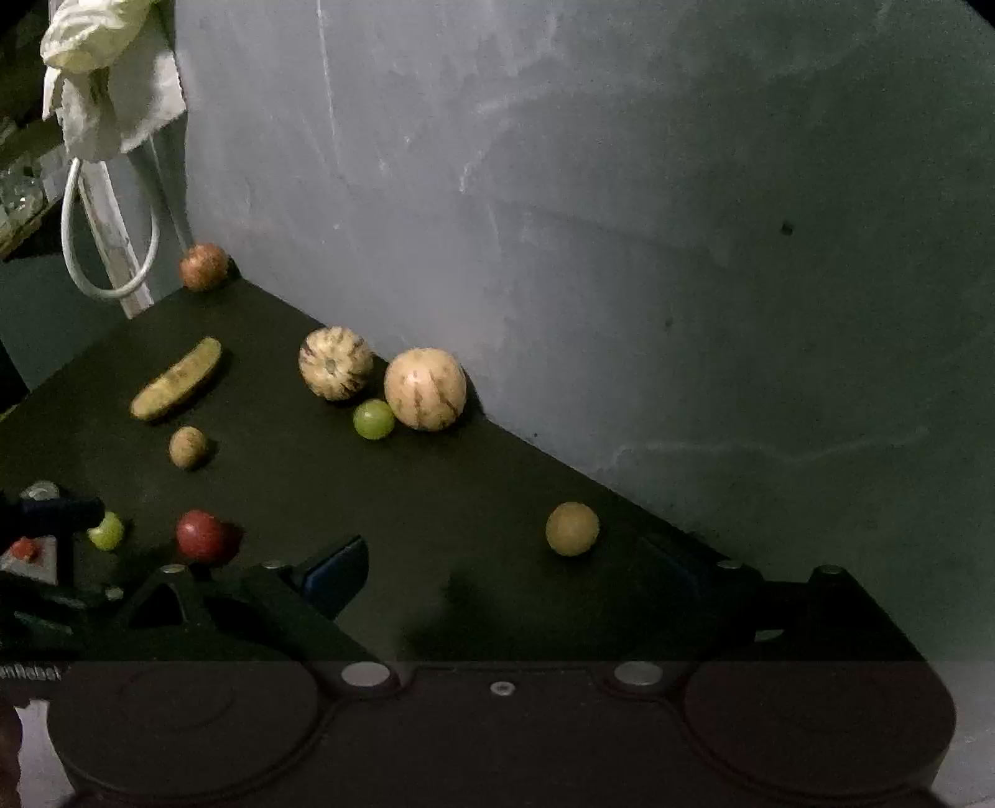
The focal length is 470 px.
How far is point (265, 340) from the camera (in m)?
0.387
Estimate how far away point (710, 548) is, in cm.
24.2
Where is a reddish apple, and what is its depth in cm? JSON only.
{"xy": [205, 539], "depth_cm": 21.3}
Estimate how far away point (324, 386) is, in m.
0.298
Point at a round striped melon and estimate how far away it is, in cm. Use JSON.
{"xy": [423, 383], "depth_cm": 27.2}
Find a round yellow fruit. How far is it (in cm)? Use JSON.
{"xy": [571, 526], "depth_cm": 22.1}
